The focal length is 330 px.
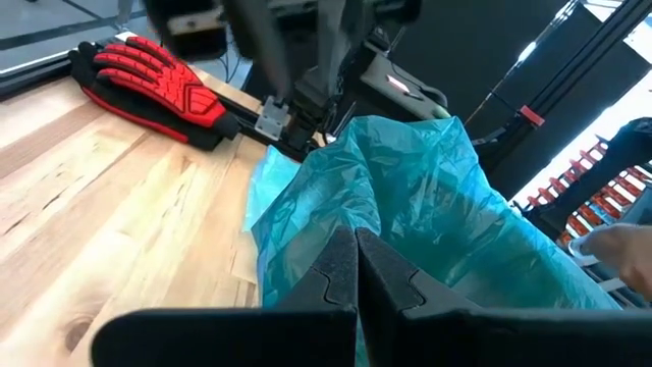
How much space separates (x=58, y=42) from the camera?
1.79 metres

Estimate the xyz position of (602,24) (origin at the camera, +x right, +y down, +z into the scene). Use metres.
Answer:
(0.476, -0.282, 0.567)

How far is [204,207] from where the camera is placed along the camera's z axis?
444 millimetres

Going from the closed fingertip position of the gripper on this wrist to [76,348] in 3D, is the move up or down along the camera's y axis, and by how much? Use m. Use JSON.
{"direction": "down", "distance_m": 0.109}

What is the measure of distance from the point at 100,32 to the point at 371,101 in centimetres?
209.3

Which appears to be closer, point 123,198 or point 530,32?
point 123,198

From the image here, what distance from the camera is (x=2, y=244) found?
28.7 centimetres

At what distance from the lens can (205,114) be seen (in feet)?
1.73

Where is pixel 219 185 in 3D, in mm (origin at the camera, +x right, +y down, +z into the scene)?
(-164, -3, 494)

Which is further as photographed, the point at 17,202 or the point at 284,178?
the point at 284,178

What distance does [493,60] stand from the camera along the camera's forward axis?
9.045 ft

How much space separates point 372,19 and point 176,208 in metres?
0.33

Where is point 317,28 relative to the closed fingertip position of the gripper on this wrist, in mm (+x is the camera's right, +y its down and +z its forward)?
(-18, -126, 112)

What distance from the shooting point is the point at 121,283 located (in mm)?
315

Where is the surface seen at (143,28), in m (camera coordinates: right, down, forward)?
(-1.357, -1.162, 2.385)

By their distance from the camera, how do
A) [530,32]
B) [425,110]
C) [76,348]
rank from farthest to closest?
1. [530,32]
2. [425,110]
3. [76,348]

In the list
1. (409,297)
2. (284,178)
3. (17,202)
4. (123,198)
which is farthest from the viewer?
(284,178)

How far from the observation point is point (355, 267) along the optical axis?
0.08m

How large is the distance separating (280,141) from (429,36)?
8.253ft

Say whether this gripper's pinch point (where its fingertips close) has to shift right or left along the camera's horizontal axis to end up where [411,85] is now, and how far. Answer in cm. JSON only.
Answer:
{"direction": "right", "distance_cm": 27.9}

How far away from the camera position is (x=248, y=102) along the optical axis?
72.8 centimetres

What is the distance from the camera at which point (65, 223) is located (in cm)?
32.9

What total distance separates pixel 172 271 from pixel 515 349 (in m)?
0.38

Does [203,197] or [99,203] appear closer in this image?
[99,203]

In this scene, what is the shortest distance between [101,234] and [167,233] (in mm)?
66

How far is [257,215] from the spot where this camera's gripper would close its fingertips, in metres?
0.38

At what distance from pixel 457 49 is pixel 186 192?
9.348ft
